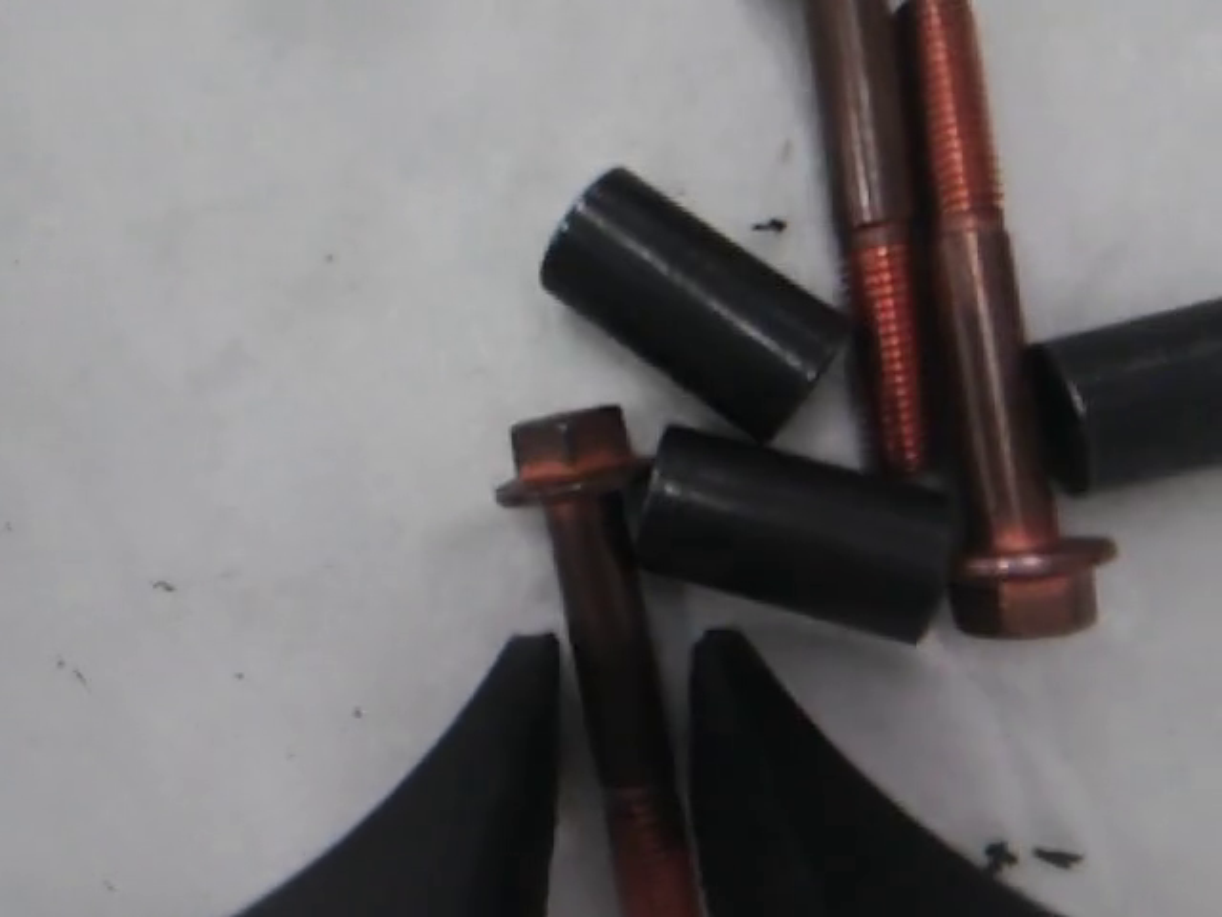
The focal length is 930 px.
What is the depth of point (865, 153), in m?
0.111
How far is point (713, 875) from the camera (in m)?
0.103
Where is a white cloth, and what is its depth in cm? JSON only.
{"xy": [249, 287], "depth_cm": 12.9}
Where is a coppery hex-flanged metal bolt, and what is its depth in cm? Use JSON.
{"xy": [596, 612], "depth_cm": 11.3}
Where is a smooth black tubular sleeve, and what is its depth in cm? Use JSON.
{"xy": [793, 530], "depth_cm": 10.9}
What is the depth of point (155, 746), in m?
0.136
